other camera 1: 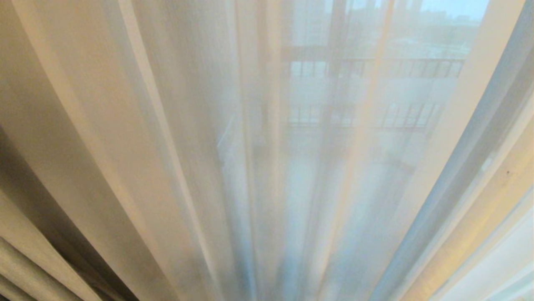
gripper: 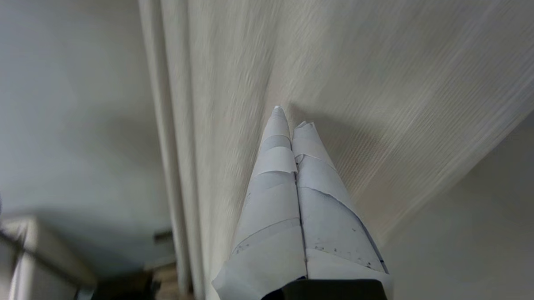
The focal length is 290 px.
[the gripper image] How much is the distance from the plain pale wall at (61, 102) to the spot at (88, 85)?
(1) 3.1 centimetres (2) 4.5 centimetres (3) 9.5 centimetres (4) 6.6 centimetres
4
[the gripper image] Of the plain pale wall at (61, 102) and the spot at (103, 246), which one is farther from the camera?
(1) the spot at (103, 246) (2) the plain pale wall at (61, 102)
1
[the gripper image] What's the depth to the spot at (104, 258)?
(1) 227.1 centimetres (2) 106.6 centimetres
2
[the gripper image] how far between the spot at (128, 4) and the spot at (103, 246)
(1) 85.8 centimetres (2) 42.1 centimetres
1
